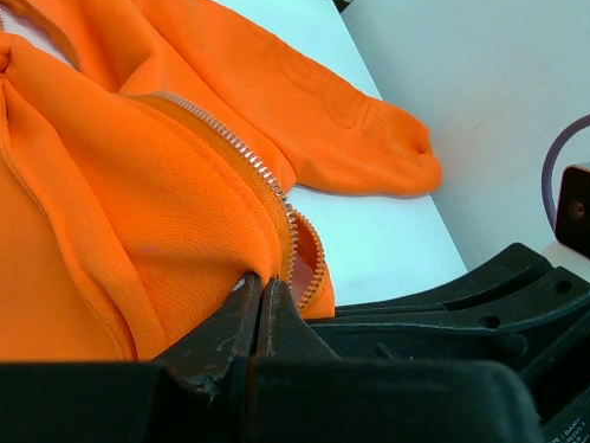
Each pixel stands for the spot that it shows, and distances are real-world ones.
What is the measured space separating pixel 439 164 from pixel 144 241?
0.69 metres

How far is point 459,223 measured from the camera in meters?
0.80

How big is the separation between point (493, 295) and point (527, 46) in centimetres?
64.4

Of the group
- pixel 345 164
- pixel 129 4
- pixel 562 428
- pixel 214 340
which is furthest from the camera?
pixel 345 164

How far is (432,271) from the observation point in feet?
2.13

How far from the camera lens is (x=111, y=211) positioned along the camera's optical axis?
0.511 ft

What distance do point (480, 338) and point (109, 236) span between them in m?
0.15

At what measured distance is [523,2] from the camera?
716 millimetres

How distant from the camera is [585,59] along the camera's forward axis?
2.179 ft

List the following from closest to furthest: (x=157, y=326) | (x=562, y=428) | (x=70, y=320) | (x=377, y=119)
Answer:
(x=157, y=326), (x=70, y=320), (x=562, y=428), (x=377, y=119)

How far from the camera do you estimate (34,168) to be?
161 millimetres

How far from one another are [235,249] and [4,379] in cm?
10.8

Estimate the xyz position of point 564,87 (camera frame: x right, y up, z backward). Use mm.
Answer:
(390, 194, -683)

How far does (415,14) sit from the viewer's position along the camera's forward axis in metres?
0.84

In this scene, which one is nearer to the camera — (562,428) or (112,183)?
(112,183)

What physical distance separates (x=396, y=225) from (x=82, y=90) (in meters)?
0.53

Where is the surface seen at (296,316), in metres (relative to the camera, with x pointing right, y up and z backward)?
(0.000, -0.022, -0.107)

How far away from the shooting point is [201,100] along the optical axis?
0.46 meters

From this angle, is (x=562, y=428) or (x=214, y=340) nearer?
(x=214, y=340)

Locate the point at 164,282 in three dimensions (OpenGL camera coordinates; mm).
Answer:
(-42, -20, -149)

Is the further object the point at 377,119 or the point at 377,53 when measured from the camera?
the point at 377,53

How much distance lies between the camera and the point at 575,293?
189mm

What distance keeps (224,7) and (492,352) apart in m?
0.52
